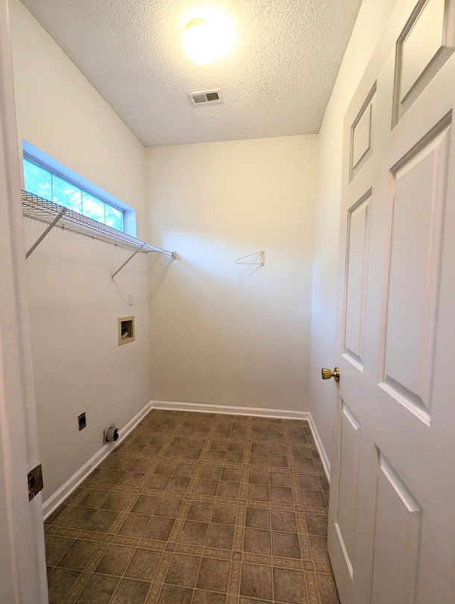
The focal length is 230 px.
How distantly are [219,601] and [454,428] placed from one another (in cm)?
130

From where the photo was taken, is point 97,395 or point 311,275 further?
point 311,275

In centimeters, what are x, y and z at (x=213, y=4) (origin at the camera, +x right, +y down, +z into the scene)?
(-7, -155, 121)

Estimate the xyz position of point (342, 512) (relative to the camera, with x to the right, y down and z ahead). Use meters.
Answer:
(0.49, 0.91, 1.01)

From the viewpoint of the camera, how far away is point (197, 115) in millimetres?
2004

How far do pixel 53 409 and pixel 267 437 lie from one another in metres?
1.69

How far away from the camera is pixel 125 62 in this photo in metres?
1.53

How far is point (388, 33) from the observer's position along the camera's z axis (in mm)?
676

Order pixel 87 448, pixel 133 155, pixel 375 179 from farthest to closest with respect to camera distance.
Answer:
1. pixel 133 155
2. pixel 87 448
3. pixel 375 179

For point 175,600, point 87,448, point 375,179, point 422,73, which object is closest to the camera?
point 422,73

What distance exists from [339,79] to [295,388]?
101 inches

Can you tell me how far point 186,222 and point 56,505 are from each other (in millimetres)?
2422

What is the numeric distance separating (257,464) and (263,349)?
3.35 feet

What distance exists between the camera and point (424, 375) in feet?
1.70

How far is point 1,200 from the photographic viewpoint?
0.46 metres

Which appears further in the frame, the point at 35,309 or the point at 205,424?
the point at 205,424

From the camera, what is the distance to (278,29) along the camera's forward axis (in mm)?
1335

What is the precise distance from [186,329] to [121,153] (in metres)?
1.77

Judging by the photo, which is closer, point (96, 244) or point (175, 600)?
point (175, 600)

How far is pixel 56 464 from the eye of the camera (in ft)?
4.81

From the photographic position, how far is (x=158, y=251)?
241cm

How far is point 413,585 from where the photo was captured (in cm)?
53

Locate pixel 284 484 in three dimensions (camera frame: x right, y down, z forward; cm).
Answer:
(39, 126, 161)
